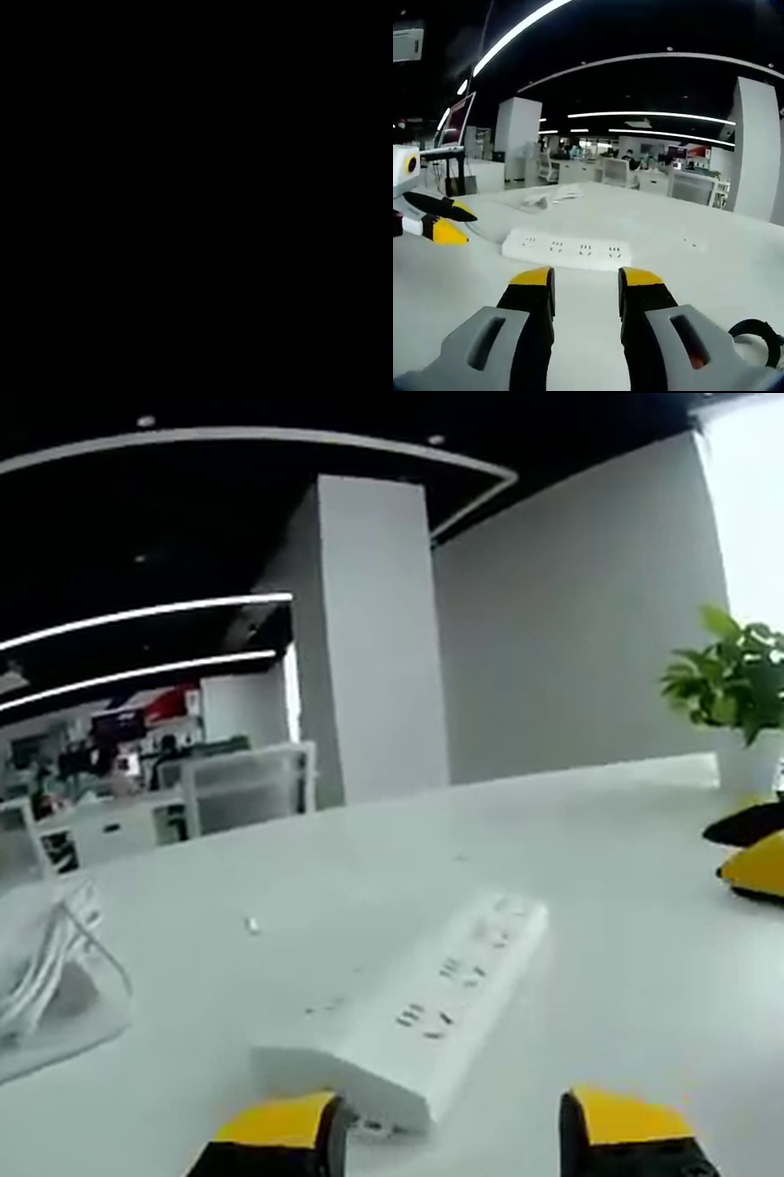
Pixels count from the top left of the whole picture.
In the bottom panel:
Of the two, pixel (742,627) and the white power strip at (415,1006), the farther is pixel (742,627).
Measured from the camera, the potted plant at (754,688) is 26.8 in away.
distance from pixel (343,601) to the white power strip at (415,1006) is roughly 109.8 in
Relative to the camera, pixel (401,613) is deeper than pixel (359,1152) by 106.7 in.
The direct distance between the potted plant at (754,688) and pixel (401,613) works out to 94.6 in.
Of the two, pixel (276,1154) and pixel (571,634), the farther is pixel (571,634).
